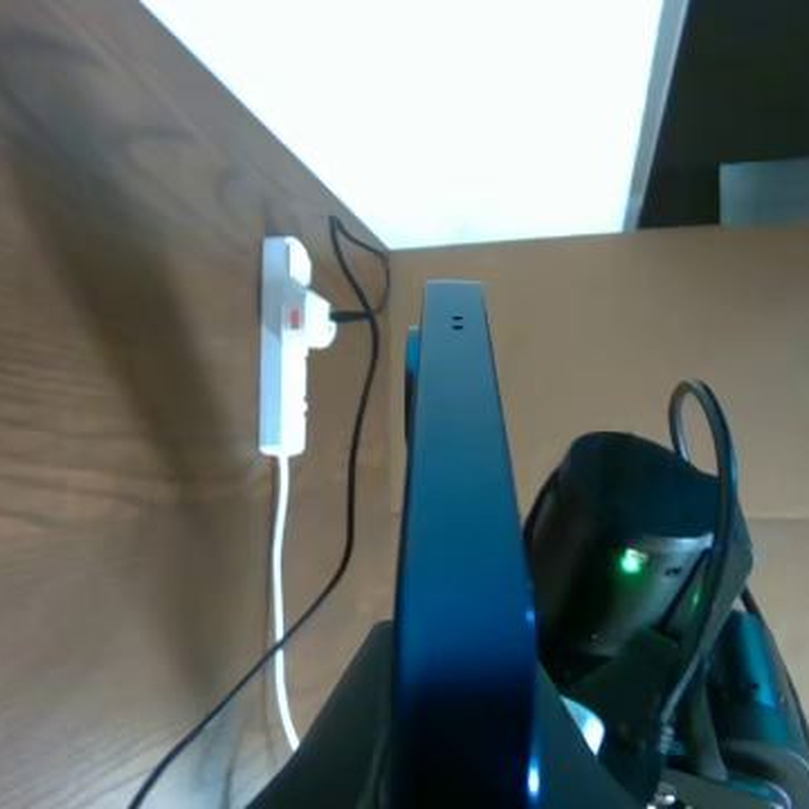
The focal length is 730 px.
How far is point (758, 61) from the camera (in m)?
0.814
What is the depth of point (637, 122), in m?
0.721
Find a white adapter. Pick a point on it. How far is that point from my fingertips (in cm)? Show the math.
Where the fingertips would meet: pixel (425, 664), depth: about 9.5 cm
White adapter: pixel (300, 329), depth: about 67.5 cm
Forward = object depth - fingertip depth = 67.5 - 9.5 = 58.0 cm
Right of the fingertips: about -12.2 cm
Down from the fingertips: about -10.4 cm
Total distance = sqrt(forward^2 + right^2 + down^2) = sqrt(58.0^2 + (-12.2)^2 + (-10.4)^2) = 60.2 cm
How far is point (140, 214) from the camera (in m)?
0.501
